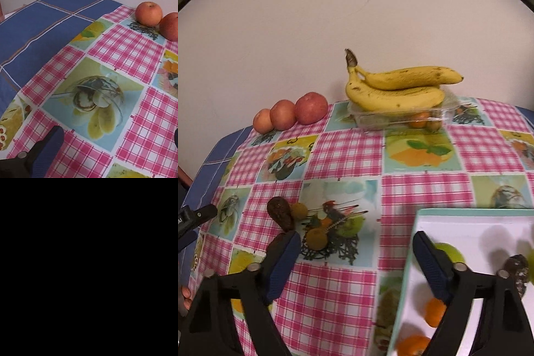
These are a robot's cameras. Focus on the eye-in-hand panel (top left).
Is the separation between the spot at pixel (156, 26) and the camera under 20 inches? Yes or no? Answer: Yes
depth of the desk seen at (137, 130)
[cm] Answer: Estimated at 16.7 centimetres.
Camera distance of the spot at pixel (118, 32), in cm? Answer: Somewhere near 26.6 centimetres.
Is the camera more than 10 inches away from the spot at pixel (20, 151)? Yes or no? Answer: No
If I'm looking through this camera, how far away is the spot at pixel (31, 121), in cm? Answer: Roughly 17.6 centimetres.
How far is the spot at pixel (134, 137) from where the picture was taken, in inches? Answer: It's roughly 6.4 inches from the lens.
